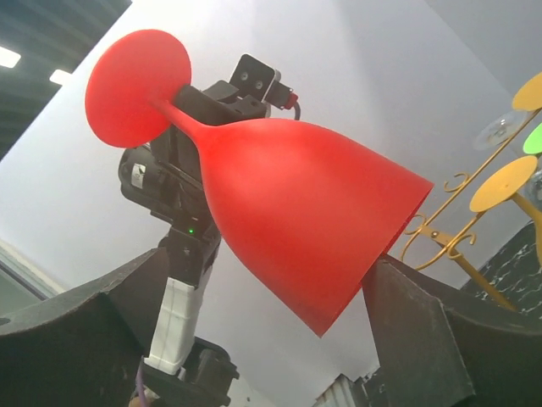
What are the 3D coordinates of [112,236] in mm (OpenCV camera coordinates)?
(-360, 76, 827)

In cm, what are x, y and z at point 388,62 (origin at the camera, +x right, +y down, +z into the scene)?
(25.4, -30.6, 79.8)

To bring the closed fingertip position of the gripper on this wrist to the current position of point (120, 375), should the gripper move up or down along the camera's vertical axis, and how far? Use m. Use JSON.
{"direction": "down", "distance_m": 0.028}

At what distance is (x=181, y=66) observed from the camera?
8.99 inches

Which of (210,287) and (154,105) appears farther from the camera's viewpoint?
(210,287)

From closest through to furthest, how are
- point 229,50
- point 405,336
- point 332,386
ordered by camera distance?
point 405,336 < point 229,50 < point 332,386

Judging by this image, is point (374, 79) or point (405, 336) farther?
point (374, 79)

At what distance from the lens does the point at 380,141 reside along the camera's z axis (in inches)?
32.52

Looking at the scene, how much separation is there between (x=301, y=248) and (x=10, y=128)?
11.181 feet

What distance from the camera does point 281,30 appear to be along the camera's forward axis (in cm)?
78.5

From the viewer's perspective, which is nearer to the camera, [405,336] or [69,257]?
[405,336]

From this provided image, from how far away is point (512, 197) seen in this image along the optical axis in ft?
1.184

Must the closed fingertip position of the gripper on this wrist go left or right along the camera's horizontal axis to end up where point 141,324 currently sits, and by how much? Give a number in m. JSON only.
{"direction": "left", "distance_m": 0.032}

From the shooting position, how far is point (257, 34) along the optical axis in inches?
30.92

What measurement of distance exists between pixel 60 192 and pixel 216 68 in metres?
0.440

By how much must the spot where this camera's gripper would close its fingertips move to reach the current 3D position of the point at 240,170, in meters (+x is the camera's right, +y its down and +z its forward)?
(-0.003, -0.033, 0.002)

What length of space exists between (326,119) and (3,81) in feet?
8.538

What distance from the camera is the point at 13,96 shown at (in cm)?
259.6

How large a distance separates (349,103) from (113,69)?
26.81 inches

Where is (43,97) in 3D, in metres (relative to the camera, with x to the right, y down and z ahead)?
(-1.770, -0.826, 2.826)

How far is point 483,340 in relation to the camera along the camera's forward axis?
0.063 metres

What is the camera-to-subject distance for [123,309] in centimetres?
10.0

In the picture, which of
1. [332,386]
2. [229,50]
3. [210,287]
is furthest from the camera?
[332,386]

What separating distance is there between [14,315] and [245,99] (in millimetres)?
285

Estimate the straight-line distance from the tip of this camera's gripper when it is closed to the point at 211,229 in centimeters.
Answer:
28.3

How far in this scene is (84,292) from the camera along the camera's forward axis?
94 mm

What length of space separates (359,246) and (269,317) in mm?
810
